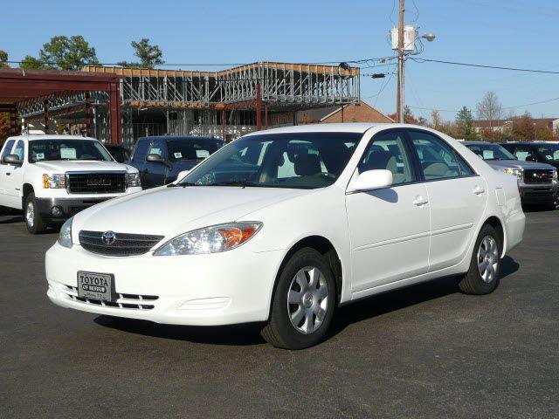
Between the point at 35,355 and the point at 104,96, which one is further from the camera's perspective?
the point at 104,96

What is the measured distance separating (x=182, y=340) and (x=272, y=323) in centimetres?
89

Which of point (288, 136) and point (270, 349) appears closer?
point (270, 349)

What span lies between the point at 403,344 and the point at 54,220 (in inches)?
357

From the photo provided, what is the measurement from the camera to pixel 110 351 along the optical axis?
18.2 feet

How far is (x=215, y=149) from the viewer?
15656 mm

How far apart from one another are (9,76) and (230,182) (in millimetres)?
19552

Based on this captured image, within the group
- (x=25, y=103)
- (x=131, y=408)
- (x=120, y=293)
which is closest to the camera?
(x=131, y=408)

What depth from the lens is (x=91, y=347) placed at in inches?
223

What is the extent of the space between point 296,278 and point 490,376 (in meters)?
1.42

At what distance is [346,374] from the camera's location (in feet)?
16.1

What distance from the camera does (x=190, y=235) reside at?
16.8ft

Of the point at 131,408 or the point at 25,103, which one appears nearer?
the point at 131,408

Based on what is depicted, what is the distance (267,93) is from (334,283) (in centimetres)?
4705

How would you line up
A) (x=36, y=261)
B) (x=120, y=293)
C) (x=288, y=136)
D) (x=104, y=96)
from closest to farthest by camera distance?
(x=120, y=293) < (x=288, y=136) < (x=36, y=261) < (x=104, y=96)

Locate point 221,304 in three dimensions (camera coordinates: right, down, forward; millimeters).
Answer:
(-371, 605, 5047)

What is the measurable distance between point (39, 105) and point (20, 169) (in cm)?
4381

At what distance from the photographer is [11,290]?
805 cm

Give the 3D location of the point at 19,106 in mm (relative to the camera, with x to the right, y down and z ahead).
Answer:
(-12733, -5029, 38750)

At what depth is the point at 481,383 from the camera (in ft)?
15.5

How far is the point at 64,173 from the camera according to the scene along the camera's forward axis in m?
13.3

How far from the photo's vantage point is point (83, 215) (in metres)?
5.94

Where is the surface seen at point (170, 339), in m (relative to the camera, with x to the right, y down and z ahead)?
(-0.81, 0.96, 5.87)
